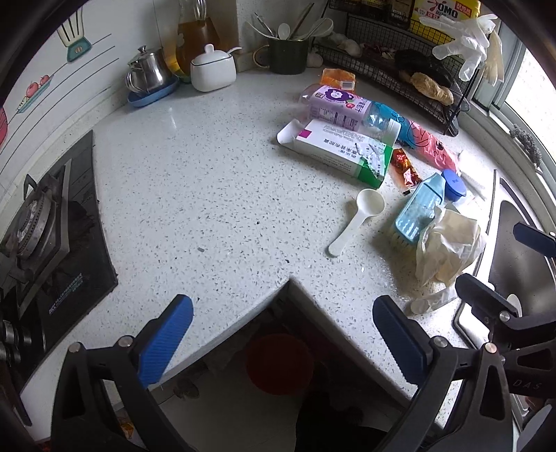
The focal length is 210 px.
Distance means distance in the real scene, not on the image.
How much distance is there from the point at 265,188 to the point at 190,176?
0.088 meters

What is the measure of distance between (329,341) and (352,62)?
0.528 metres

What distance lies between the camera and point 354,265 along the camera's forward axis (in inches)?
6.88

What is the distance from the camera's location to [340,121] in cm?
22.5

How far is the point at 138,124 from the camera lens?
0.280m

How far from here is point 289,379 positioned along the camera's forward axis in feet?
2.070

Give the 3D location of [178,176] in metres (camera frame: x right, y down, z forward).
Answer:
(-0.117, -0.066, 0.218)

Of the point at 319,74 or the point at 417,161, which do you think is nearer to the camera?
the point at 417,161

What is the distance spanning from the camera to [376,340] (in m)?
0.144

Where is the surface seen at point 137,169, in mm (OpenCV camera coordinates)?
(-190, -85, 226)

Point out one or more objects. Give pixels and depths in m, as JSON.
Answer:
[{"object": "red bin", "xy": [280, 362], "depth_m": 0.664}]

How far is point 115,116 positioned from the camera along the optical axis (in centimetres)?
31.1

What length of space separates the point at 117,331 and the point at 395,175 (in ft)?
1.123

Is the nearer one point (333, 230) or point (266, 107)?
point (333, 230)

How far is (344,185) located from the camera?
215 mm

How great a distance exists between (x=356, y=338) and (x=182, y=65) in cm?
56.1

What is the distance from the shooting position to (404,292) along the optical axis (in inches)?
6.40

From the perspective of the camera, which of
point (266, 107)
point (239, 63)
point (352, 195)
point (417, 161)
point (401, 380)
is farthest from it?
point (239, 63)
